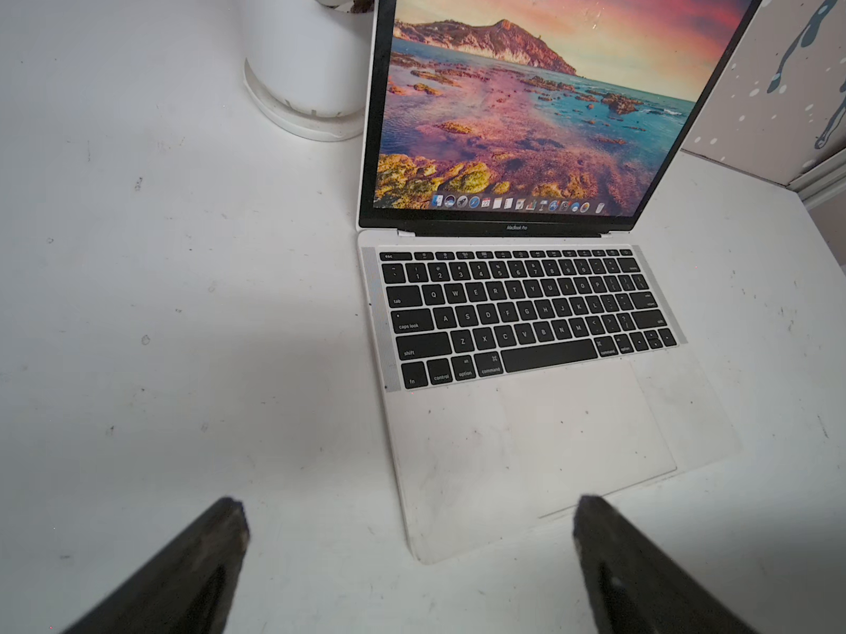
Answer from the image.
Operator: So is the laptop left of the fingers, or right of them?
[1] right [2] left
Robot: 1
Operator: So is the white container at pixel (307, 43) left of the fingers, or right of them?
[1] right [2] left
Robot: 2
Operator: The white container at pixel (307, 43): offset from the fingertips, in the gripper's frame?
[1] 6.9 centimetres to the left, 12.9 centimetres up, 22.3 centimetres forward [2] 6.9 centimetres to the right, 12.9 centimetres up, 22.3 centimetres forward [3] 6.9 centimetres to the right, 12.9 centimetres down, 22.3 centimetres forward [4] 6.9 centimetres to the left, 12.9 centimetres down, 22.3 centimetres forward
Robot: 1
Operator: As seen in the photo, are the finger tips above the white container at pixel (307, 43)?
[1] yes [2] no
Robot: 2
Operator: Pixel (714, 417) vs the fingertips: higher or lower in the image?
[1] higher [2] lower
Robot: 1
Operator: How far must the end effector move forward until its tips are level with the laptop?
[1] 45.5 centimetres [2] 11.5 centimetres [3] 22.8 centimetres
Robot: 3
